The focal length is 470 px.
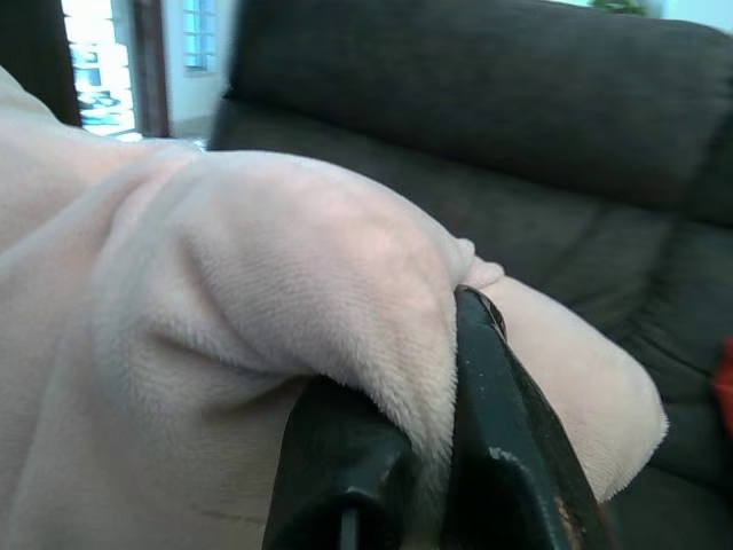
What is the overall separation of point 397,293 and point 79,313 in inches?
2.50

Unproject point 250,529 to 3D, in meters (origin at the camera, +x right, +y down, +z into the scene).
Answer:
(-0.020, 0.046, 0.079)

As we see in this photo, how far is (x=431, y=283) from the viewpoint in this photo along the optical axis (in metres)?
0.065

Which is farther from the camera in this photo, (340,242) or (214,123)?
(214,123)

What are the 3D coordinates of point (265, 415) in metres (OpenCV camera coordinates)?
(-0.016, 0.023, 0.071)

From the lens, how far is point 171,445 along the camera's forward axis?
0.235 feet

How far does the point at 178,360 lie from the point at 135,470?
25 millimetres

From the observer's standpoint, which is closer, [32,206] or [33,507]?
[33,507]

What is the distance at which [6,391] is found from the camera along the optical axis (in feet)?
0.288

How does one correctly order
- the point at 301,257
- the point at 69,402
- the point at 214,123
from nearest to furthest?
the point at 301,257 → the point at 69,402 → the point at 214,123

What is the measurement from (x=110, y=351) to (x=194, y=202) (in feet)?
0.086

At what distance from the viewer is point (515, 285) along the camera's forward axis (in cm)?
12.0

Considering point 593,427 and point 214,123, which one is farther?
point 214,123

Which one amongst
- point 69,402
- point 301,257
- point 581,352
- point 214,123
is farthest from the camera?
point 214,123

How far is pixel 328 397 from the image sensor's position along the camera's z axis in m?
0.061

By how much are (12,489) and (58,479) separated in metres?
0.012

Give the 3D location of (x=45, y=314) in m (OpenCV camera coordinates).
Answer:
(-0.063, 0.010, 0.090)

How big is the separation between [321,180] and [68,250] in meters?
0.062

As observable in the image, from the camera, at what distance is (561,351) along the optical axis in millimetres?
100

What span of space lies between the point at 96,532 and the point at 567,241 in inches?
24.29

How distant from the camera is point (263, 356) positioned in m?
0.063

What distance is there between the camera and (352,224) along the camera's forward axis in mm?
63

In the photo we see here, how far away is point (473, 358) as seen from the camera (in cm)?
6.2
